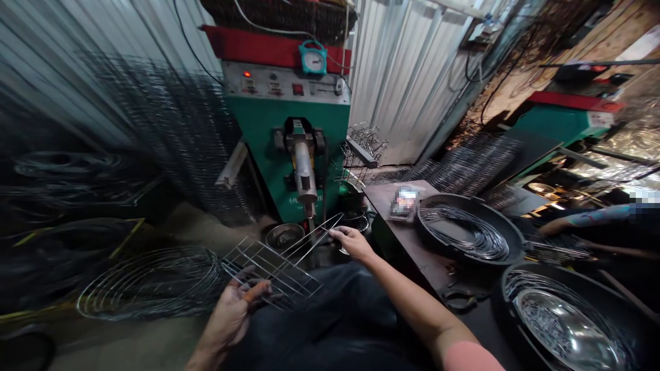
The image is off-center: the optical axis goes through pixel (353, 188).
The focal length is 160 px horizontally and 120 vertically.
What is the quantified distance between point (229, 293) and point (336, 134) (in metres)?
0.600

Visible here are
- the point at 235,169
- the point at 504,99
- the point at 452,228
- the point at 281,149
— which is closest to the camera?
the point at 235,169

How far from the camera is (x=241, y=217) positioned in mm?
1073

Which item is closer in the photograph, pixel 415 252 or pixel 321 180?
pixel 415 252

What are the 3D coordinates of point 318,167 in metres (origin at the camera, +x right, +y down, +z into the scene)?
(-0.154, -0.123, 0.723)

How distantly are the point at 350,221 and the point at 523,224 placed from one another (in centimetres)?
127.1

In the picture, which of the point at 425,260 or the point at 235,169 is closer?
the point at 235,169

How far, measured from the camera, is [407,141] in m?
1.448

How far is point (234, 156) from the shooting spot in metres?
0.514

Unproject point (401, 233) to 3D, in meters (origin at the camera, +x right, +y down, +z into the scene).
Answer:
(0.196, 0.240, 0.652)

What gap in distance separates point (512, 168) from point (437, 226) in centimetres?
115.3

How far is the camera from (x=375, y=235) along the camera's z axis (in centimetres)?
105.9

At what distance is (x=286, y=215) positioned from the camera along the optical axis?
0.981 meters

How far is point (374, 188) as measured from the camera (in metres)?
0.867

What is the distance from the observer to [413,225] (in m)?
0.691

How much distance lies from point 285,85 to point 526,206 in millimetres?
1975

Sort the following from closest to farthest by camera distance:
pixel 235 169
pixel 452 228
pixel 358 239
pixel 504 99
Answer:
pixel 358 239, pixel 235 169, pixel 452 228, pixel 504 99

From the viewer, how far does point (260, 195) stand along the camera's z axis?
1030 millimetres

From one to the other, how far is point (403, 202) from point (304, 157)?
0.482 metres

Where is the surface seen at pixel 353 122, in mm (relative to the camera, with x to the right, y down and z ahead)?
(7, -659, 1226)

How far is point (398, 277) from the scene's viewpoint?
31.1 centimetres

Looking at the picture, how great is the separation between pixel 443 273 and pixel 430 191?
53.1cm
